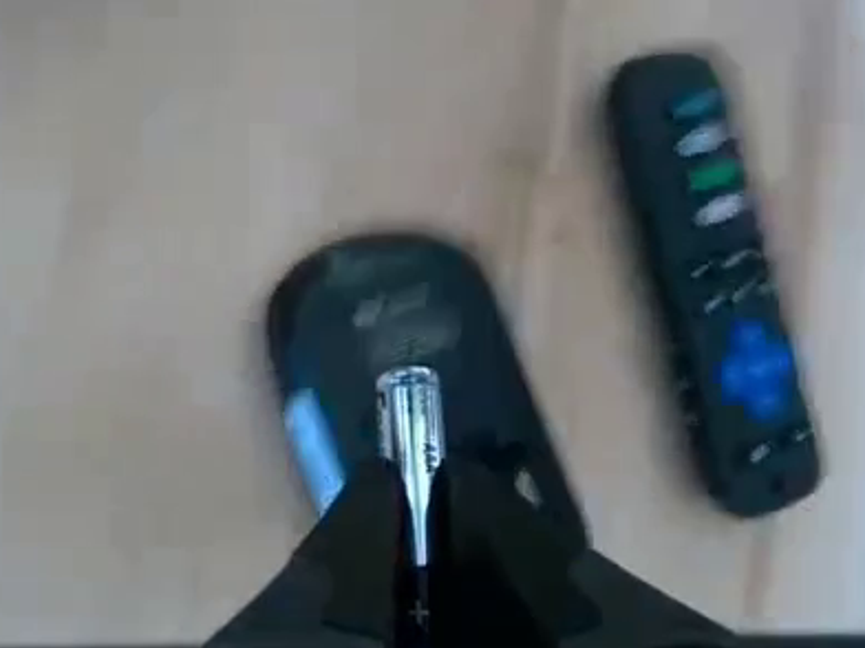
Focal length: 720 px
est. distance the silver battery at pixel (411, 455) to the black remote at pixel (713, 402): 14.8cm
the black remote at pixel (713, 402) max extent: 14.0cm
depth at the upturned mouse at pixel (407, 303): 17.6cm
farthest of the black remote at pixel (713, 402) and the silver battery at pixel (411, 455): the black remote
